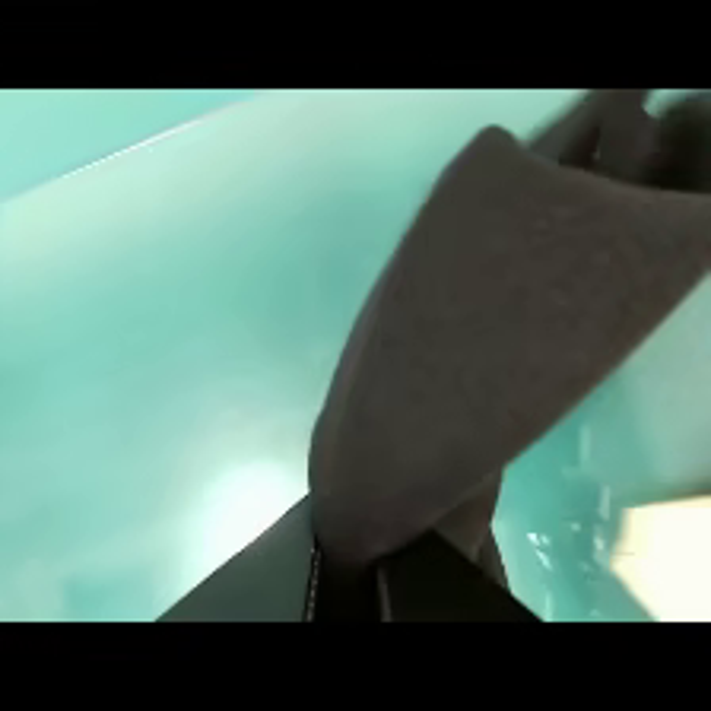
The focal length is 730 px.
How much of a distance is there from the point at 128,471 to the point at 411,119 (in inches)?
12.32

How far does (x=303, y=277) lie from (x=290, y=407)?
0.294 ft

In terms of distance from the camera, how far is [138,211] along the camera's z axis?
54.0 centimetres

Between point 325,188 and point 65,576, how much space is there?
33.4 cm

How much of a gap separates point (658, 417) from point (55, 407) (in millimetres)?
409

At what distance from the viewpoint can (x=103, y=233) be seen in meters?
0.546

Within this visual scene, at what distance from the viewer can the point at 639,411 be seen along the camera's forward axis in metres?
0.435

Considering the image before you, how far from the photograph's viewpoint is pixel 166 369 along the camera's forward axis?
519 millimetres

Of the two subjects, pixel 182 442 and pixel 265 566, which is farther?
pixel 182 442

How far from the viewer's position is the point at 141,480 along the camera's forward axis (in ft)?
1.706

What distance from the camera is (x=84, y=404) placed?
533 millimetres

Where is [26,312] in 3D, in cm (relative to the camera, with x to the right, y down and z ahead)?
(-21.5, -6.3, 55.5)

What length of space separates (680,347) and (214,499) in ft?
1.022

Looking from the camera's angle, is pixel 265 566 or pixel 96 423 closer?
pixel 265 566

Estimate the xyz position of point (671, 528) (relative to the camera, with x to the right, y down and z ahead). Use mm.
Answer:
(210, 77, 424)

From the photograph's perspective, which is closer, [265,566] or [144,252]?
[265,566]

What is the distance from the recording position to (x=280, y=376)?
1.622 feet

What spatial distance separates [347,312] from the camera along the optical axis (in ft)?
1.613

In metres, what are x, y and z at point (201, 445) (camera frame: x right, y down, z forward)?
(-0.075, 0.035, 0.510)

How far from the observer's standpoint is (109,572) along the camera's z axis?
20.51 inches

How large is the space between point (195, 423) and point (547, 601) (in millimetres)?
257
